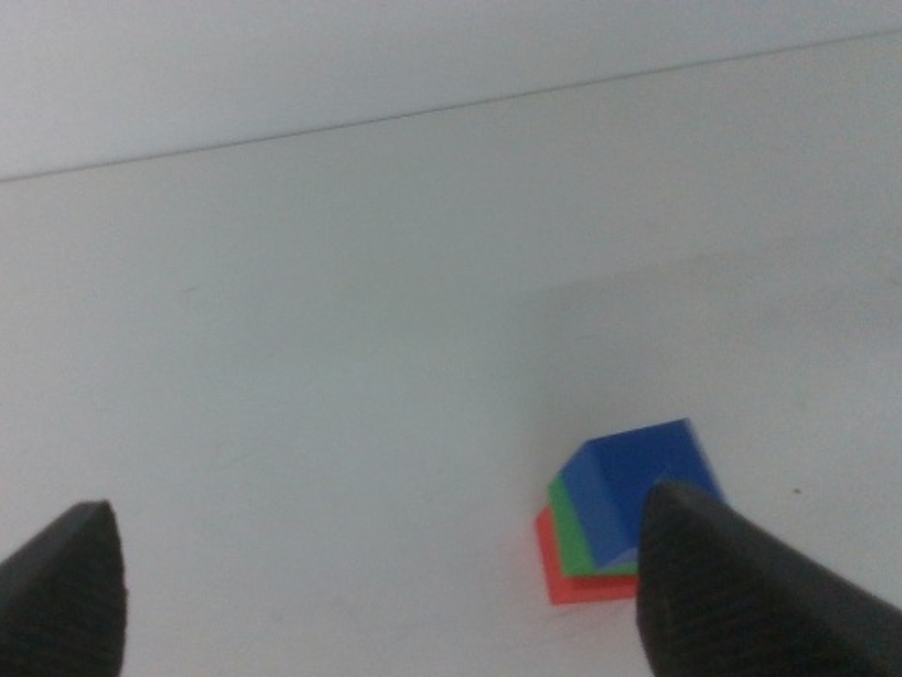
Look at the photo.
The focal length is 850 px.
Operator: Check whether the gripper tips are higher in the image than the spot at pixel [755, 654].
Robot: Yes
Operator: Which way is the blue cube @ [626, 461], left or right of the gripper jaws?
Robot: Right
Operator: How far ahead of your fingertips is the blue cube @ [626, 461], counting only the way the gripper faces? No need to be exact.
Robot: 24 cm
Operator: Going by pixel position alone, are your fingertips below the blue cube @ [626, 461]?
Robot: Yes
